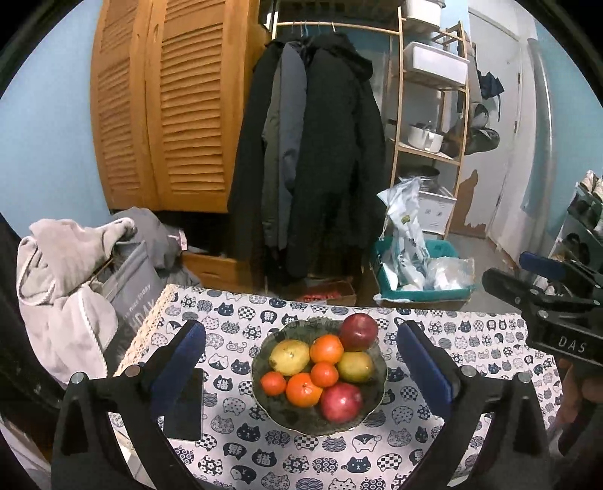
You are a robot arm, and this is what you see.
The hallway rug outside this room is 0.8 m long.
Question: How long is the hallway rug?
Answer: 0.8 m

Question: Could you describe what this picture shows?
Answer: A wide-angle view of a cluttered room where robot arms surround a table holding a bowl of fruit, with hanging jackets, a wooden cabinet and shelves behind.

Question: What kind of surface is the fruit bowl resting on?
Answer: A table with a cat-patterned cloth

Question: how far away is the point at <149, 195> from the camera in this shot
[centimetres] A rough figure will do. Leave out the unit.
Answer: 77

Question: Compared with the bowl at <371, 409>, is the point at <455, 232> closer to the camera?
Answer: no

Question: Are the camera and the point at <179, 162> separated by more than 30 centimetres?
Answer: yes

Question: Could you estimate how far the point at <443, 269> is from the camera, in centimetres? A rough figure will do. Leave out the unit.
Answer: 66

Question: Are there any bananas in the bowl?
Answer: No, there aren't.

